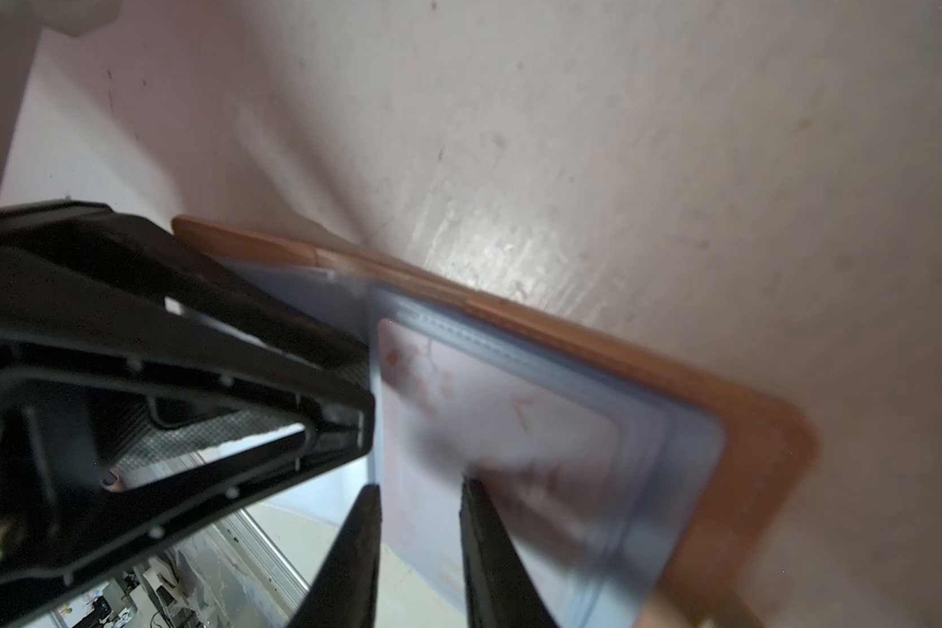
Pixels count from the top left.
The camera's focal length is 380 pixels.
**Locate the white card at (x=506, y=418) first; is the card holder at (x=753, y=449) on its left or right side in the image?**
Right.

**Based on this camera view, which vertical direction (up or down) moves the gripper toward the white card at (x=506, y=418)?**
Up.

